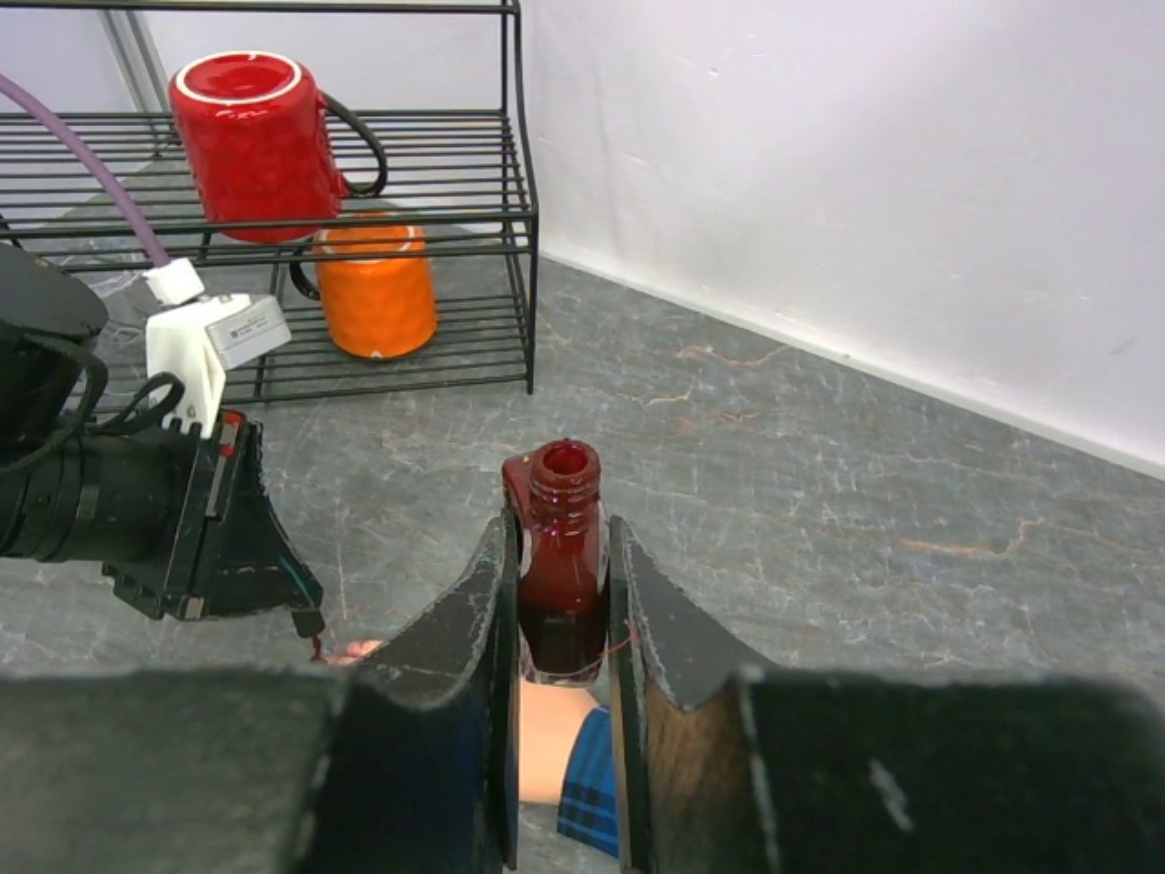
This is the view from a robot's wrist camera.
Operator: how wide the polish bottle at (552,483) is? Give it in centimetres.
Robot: 1.6
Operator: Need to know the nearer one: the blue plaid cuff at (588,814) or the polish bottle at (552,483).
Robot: polish bottle
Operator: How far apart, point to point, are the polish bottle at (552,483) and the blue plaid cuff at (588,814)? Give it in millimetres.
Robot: 296
